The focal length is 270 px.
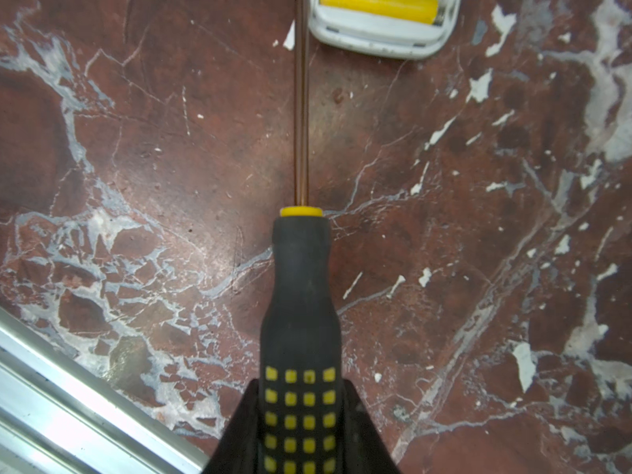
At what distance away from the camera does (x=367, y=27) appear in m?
0.100

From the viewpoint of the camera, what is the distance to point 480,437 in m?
0.156

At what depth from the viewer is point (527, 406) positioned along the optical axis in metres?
0.155

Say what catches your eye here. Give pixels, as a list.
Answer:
- screwdriver (301,295)
- yellow battery (379,6)

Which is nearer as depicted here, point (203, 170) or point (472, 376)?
point (203, 170)

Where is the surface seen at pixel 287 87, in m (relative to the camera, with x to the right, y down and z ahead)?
(-0.013, -0.059, 0.114)

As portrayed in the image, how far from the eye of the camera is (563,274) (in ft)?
0.464

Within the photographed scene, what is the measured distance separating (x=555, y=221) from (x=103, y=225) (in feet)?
0.697

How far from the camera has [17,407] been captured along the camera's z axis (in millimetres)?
129

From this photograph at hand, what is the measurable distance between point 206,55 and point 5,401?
19.4 cm

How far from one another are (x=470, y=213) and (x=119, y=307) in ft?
0.572

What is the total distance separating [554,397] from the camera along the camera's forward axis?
0.509ft

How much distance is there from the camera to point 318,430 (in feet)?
0.207

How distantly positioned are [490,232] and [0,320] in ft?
0.797

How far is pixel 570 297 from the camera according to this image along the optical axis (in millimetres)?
144

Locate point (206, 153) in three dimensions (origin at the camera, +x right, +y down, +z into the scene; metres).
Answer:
(-0.049, -0.035, 0.115)

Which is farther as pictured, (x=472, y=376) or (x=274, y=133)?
(x=472, y=376)

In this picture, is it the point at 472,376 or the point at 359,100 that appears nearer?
the point at 359,100
